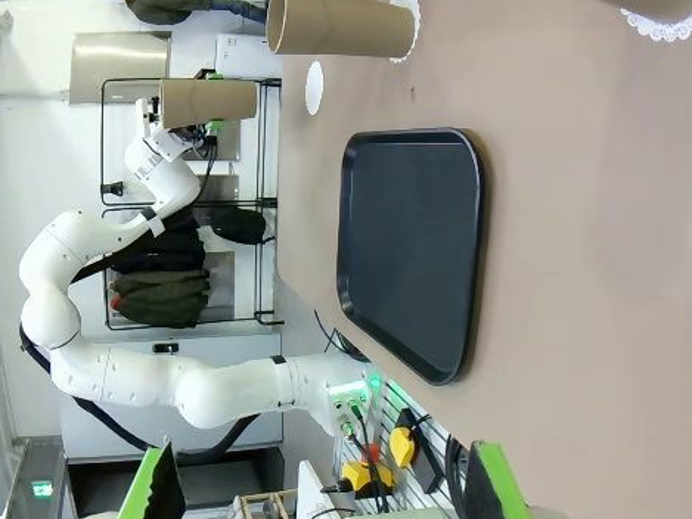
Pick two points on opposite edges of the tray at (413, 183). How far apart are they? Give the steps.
Actual size ≈ 26.4 cm
Opposite edges: (405, 362), (415, 130)
Size in the image = √((415 - 405)² + (362 - 130)²) = 232 px
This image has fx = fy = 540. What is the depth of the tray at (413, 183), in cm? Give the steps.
Distance = focal length × actual size / size in the image = 540 × 26.4 / 232 = 61.4 cm
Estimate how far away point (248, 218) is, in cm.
417.6
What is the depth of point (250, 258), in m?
4.52
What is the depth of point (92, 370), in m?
0.94
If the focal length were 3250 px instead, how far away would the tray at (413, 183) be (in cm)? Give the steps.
Distance = focal length × actual size / size in the image = 3250 × 26.4 / 232 = 369.8 cm
